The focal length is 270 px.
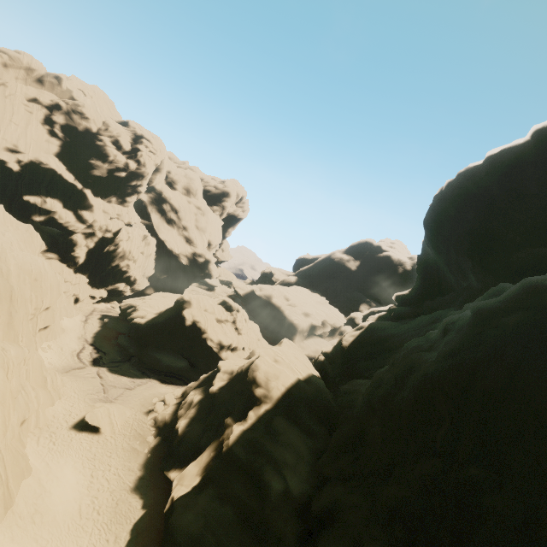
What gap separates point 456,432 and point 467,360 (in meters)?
3.22

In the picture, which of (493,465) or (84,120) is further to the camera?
(84,120)

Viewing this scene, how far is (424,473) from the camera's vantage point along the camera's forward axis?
42.4 ft

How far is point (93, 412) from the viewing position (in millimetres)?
26125

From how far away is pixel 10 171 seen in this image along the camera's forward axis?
45.1m

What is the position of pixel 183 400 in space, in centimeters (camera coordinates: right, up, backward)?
(-1046, -1472, -3172)

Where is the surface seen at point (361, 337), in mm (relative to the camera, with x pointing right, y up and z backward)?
(11922, -8665, -37219)

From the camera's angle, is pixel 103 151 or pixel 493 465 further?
pixel 103 151

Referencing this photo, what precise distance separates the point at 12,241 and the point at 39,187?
16.9 m

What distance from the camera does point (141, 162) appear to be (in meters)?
58.4

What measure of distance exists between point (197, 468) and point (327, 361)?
25.3 meters

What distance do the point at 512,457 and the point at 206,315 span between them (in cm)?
3796

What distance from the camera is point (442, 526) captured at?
40.9ft

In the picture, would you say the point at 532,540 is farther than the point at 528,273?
No

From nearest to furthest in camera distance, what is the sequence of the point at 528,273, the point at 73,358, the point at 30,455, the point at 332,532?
the point at 332,532 < the point at 30,455 < the point at 528,273 < the point at 73,358

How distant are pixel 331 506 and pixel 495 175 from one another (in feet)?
123

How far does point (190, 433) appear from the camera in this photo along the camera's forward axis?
24.8 meters

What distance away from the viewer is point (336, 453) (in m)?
21.1

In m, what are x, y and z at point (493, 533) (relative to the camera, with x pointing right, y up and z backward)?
(8.82, -10.43, -10.96)

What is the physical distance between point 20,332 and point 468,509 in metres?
35.1

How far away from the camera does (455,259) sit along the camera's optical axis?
36719mm

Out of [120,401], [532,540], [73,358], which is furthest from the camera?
[73,358]

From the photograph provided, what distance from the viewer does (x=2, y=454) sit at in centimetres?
1792
